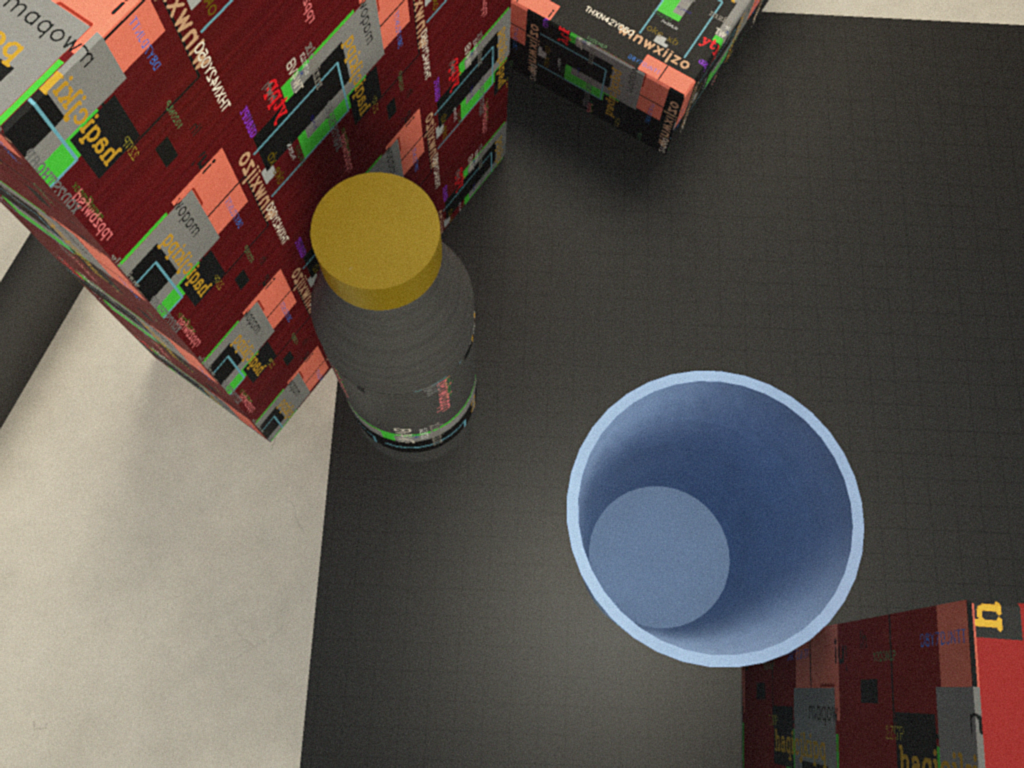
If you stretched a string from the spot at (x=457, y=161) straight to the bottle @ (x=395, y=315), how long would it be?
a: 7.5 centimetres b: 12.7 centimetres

b

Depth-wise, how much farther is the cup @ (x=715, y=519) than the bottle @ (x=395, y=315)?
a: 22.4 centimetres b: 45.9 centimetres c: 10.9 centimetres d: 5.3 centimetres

c

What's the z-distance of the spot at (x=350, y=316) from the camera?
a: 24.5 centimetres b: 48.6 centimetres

a

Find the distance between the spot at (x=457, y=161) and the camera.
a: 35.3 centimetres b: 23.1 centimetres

a

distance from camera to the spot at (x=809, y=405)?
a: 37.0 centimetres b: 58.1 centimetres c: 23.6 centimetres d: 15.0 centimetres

a

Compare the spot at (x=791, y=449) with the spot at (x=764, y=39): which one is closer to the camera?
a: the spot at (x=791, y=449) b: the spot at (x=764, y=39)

a

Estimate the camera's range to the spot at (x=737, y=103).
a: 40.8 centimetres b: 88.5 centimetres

a

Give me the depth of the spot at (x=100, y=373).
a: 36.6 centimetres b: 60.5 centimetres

a

